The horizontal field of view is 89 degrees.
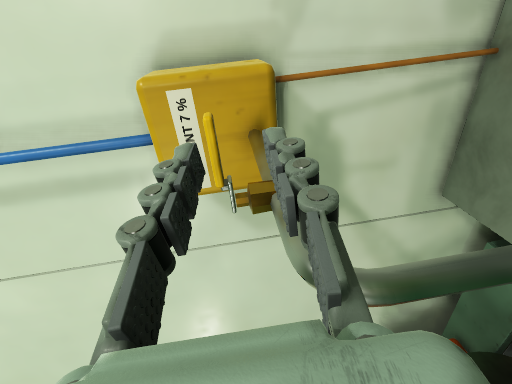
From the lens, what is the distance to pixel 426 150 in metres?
0.584

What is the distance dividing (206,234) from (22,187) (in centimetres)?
37.0

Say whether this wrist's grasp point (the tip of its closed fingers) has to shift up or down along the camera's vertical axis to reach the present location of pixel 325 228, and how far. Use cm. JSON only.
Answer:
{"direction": "down", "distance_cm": 2.6}

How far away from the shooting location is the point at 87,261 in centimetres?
61.5

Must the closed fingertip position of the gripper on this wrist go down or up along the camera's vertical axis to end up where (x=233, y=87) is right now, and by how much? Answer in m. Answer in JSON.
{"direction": "up", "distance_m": 0.134}

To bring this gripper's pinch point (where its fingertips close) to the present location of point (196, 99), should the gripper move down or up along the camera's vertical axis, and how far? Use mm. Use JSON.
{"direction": "up", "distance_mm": 117}

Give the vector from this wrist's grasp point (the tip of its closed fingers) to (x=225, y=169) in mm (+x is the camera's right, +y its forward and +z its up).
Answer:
(-37, 285, 23)

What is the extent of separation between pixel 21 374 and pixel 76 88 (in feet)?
3.014

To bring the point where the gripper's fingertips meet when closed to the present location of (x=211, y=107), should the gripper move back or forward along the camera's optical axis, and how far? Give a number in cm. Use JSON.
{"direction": "forward", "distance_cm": 23.2}

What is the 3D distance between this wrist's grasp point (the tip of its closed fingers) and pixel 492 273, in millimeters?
162

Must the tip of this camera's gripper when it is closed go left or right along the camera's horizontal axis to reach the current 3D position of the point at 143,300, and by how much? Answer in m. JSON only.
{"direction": "left", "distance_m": 0.020}

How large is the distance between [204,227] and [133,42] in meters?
0.383

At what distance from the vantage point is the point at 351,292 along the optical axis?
0.222 feet

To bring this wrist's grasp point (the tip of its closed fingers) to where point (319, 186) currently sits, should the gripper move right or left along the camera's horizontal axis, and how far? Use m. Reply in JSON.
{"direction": "right", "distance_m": 0.037}

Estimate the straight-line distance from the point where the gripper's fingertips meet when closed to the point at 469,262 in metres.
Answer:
0.150

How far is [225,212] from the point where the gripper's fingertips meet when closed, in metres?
0.456

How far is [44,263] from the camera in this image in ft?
1.975

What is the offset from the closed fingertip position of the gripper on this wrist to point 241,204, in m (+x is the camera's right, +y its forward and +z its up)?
(-0.001, 0.101, -0.026)

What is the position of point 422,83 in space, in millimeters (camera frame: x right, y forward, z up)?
(323, 506, 210)

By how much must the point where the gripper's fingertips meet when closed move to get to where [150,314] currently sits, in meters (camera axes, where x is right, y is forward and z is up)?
(-0.020, -0.067, -0.053)
